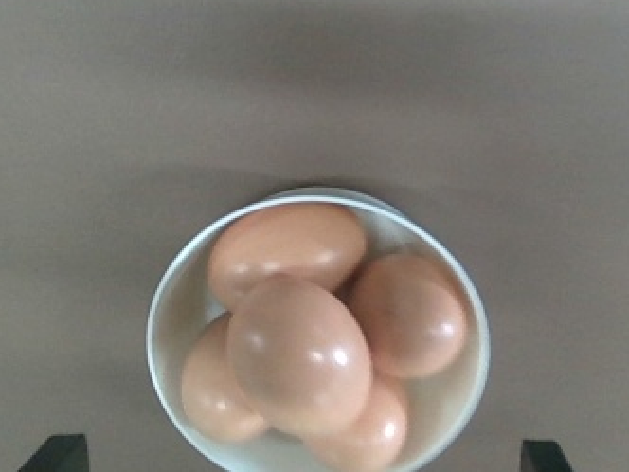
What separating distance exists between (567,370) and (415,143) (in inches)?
4.70

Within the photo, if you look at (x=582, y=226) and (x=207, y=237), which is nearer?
(x=207, y=237)

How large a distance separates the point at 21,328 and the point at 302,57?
0.163m

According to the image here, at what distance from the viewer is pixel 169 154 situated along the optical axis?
11.14 inches

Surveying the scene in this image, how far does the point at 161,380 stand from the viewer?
0.890ft

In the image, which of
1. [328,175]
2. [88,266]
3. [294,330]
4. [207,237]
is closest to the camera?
[294,330]

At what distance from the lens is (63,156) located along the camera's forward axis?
28.6cm

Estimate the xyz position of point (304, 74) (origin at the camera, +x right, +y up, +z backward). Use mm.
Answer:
(-4, 60, -269)

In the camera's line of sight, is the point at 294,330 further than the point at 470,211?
No

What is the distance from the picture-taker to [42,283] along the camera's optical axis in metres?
0.307

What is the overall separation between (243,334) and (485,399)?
5.14 inches

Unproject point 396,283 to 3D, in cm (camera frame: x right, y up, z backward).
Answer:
(2.9, -1.6, -25.6)

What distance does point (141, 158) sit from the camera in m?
0.284

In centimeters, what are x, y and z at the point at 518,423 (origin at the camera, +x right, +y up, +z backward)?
(8.9, -8.1, -31.9)

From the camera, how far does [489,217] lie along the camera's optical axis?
28.5 centimetres

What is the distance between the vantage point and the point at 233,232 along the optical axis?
258 millimetres

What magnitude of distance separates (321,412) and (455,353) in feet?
0.170

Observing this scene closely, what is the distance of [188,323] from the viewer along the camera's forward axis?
27.8 centimetres

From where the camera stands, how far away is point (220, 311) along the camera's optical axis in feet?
0.933

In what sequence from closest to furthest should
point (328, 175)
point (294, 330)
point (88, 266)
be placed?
point (294, 330), point (328, 175), point (88, 266)

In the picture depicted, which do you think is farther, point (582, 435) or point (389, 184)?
point (582, 435)

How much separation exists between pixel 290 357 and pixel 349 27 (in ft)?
0.389

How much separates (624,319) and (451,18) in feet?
0.471
